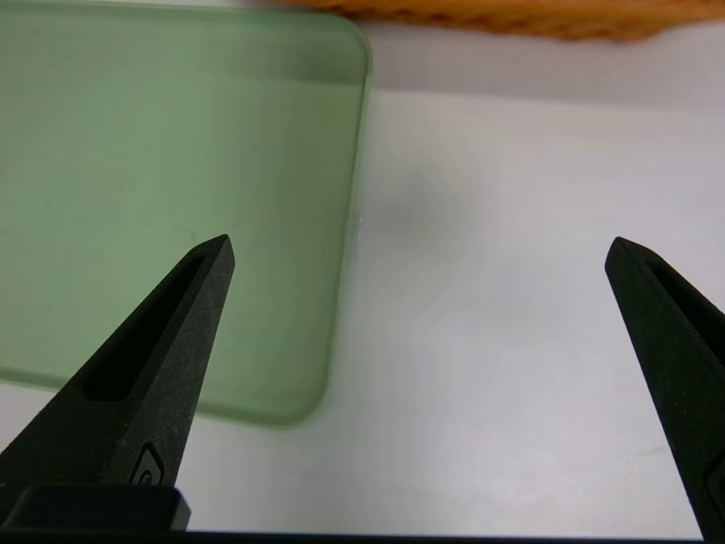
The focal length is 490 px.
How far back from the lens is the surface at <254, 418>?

Approximately 0.317 meters.

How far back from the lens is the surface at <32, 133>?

Approximately 0.357 meters.

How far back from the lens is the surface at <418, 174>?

Approximately 0.316 meters.

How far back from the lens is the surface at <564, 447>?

Approximately 0.290 meters.

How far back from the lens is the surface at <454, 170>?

Approximately 0.313 meters.

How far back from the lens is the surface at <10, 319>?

Approximately 0.348 meters.

